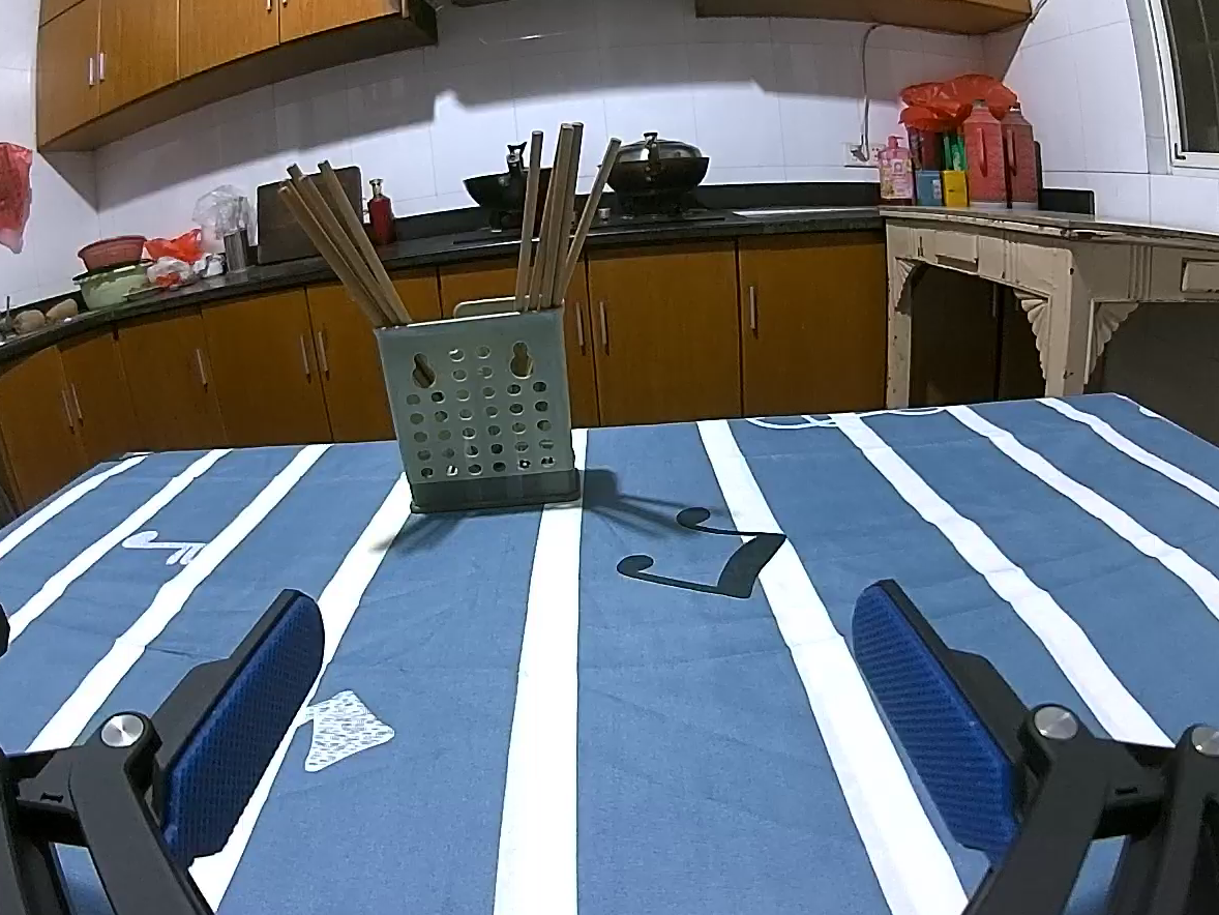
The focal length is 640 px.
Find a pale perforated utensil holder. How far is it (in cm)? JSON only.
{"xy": [478, 382], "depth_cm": 43.9}
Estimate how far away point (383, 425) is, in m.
1.717
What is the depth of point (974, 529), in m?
0.365
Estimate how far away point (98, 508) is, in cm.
48.9
